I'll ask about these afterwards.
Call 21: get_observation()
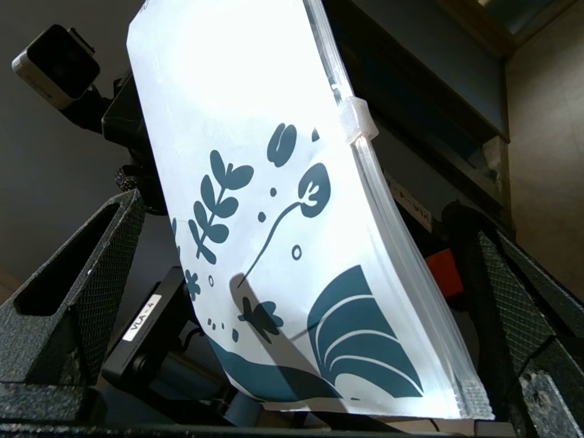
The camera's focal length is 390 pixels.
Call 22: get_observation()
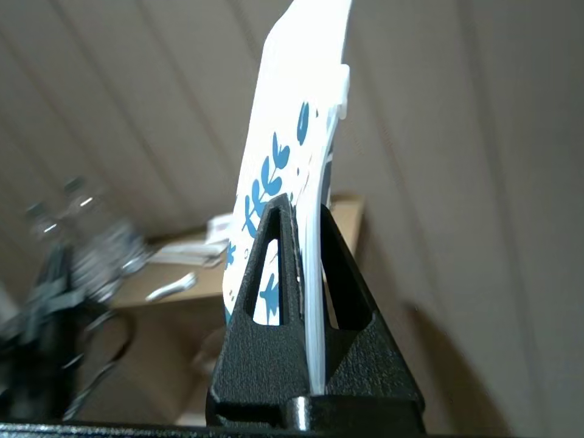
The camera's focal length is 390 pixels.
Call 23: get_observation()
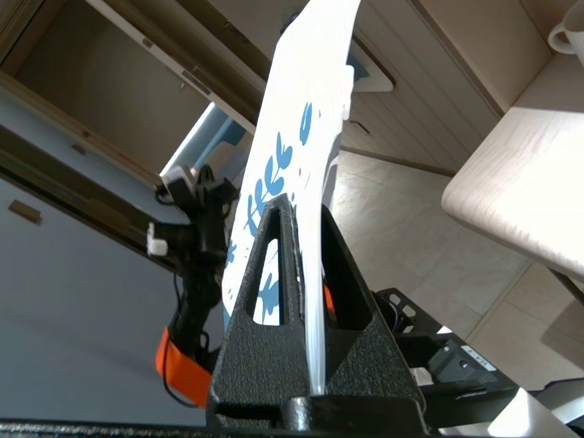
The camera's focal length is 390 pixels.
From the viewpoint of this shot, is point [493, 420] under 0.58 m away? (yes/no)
yes
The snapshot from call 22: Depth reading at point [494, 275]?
0.62 m
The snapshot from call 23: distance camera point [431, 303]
1.56 m
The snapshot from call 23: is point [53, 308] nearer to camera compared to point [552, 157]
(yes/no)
no
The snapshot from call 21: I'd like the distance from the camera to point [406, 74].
1.92 m
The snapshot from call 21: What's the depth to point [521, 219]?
1.57 m
